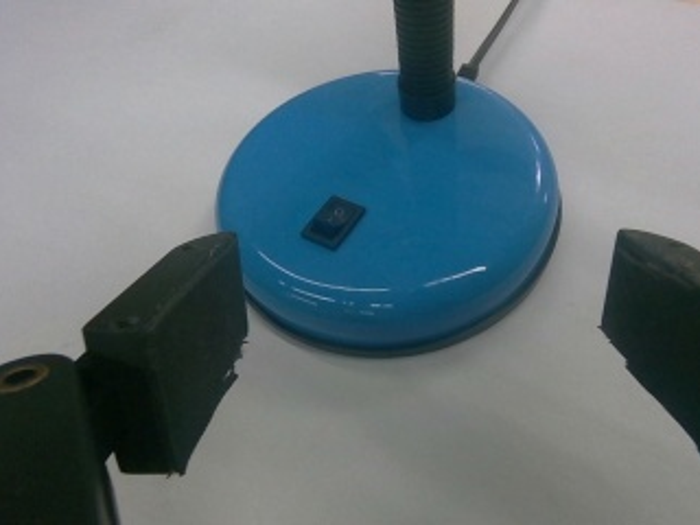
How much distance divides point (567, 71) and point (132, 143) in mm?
234

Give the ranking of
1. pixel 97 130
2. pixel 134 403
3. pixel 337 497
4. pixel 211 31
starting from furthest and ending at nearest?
1. pixel 211 31
2. pixel 97 130
3. pixel 337 497
4. pixel 134 403

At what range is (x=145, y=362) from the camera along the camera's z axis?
69 mm

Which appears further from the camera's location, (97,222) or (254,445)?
(97,222)

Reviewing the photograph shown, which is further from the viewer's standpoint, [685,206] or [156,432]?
[685,206]

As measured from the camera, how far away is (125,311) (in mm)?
72

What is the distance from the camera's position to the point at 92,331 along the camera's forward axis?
0.069m

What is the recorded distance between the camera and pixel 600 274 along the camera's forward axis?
0.173 metres

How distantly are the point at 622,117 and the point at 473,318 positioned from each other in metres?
0.139

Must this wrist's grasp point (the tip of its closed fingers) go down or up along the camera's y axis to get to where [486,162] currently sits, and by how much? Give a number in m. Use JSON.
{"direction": "up", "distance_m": 0.045}

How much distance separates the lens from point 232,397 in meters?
0.168

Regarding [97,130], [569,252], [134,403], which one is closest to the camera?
[134,403]

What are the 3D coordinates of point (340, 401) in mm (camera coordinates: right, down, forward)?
(-3, 47, 161)

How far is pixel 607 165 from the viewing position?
203mm

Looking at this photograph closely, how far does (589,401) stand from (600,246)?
0.065m

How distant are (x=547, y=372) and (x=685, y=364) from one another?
3.32 inches

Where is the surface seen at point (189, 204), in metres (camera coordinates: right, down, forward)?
(-0.073, -0.027, 0.226)

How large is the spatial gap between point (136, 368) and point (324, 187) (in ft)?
0.410

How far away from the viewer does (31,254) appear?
0.222 metres

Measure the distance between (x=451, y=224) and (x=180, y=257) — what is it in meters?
0.103

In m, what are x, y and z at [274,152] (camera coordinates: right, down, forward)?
(-0.031, -0.046, 0.200)

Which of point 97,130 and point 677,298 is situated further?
point 97,130

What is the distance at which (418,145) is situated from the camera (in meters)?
0.190

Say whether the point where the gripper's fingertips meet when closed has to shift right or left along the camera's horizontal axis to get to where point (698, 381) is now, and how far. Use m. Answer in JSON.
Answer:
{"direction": "right", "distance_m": 0.038}

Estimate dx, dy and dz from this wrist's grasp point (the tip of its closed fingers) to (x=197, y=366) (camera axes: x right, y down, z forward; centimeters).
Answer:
(-4.3, 1.1, -3.1)

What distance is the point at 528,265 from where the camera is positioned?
0.163 meters

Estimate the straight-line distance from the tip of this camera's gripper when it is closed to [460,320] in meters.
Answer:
0.054
